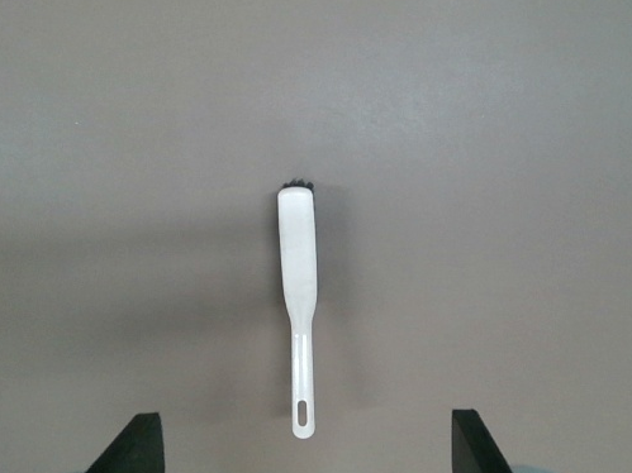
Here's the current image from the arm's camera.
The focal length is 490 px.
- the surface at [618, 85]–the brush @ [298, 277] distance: 44 centimeters
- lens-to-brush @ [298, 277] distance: 56 centimeters
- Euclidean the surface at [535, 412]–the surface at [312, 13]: 57 centimeters
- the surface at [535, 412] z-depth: 63 centimeters
